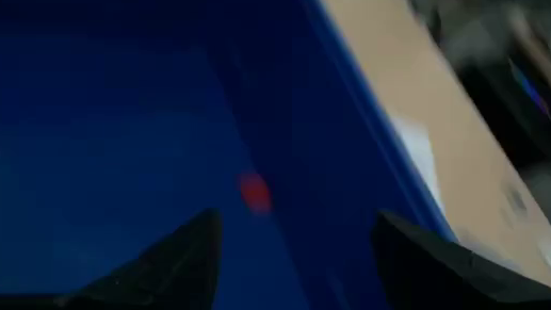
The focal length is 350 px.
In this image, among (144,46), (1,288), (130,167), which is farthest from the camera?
(144,46)

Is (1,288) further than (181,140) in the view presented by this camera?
No

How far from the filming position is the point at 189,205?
39.8cm

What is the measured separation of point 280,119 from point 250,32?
12.1 cm

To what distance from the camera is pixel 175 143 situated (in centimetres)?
42.4

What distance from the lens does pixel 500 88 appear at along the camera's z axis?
5.582 ft

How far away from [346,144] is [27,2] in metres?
0.373

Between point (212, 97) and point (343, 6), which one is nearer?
point (212, 97)

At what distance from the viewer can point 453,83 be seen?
1050mm

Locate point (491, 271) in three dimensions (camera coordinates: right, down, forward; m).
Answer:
(0.042, 0.023, 0.068)

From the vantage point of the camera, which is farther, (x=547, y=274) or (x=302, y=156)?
(x=547, y=274)

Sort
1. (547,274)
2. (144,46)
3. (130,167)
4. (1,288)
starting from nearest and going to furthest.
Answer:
(1,288) → (130,167) → (144,46) → (547,274)

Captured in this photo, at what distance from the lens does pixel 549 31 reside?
207.0 cm

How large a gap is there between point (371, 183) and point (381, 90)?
52.7cm

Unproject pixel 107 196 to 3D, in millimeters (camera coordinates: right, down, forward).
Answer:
(-177, 44, 354)

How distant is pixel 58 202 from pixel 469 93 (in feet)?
6.051

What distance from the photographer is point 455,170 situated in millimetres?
803

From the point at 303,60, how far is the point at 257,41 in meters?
0.083

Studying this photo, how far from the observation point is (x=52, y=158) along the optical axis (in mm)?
343

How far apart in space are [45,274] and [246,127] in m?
0.282

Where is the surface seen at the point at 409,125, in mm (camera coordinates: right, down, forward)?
(302, -67, 798)

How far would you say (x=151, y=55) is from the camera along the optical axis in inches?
18.23

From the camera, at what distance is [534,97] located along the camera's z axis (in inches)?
74.86
